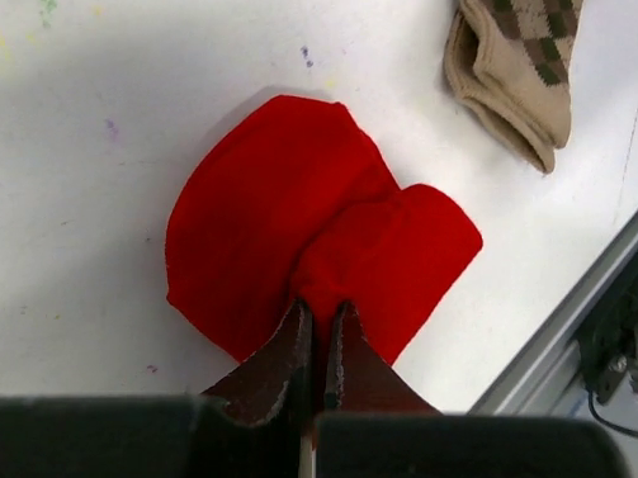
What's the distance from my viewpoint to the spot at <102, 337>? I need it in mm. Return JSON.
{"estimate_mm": 131}
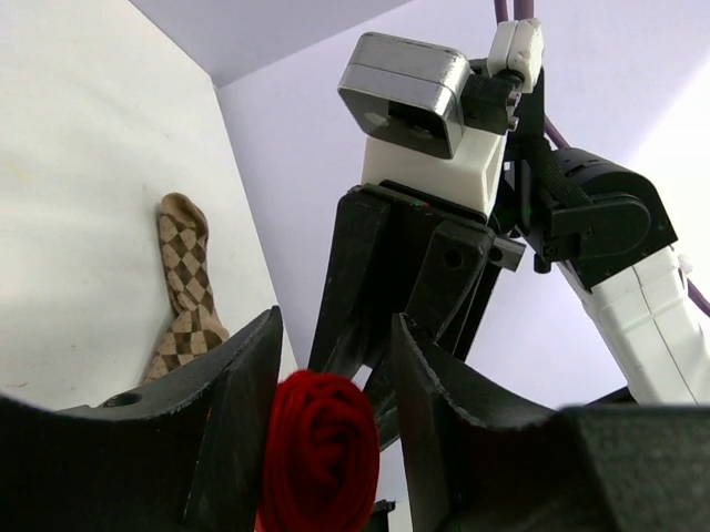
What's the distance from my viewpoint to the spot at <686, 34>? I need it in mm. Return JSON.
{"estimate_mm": 667}
